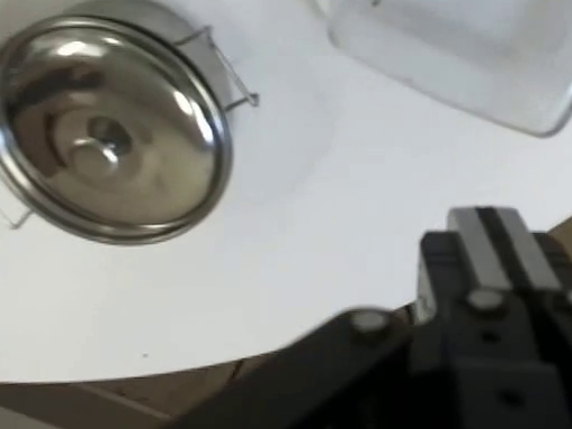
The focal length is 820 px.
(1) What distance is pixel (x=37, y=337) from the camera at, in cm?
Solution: Close to 42.4cm.
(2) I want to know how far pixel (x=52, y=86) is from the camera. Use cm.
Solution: Depth: 29.8cm.
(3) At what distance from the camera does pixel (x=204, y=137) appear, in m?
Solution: Roughly 0.297m from the viewpoint.
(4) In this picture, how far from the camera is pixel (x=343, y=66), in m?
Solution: 0.320m.
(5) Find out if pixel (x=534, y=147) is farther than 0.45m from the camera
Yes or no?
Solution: no
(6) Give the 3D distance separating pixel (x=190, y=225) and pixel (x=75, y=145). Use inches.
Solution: Roughly 2.0in.
